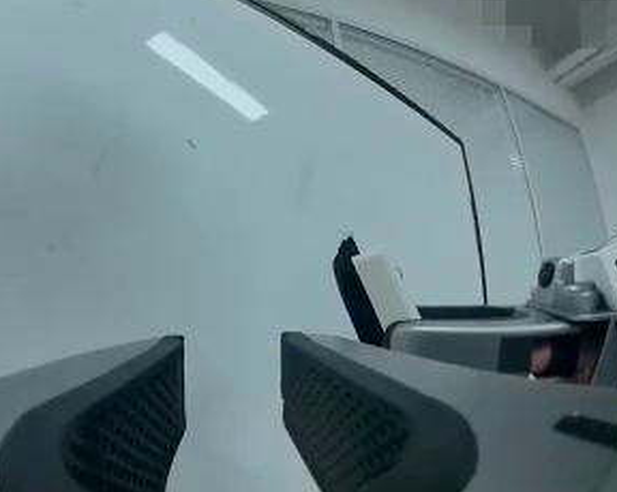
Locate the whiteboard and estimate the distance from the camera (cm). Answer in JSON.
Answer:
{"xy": [41, 197], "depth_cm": 19.5}

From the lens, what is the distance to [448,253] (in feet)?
2.187

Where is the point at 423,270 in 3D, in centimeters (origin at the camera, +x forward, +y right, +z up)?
(58.0, 20.0, -4.5)

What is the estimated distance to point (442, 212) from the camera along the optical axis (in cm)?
67.4

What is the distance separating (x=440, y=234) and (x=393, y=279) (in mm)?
504

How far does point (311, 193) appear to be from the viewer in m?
0.405

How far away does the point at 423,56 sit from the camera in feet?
4.390

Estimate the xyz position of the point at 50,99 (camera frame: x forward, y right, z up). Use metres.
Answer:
(0.197, -0.214, 0.119)

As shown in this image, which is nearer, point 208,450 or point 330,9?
point 208,450

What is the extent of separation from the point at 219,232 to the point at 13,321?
0.639ft

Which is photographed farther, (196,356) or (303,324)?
(303,324)

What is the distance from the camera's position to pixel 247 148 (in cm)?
34.3

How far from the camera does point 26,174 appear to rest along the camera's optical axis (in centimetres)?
18.5

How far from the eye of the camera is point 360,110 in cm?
51.8

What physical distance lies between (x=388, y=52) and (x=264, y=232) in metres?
1.287

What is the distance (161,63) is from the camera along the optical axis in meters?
0.275

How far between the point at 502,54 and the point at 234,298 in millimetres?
2240
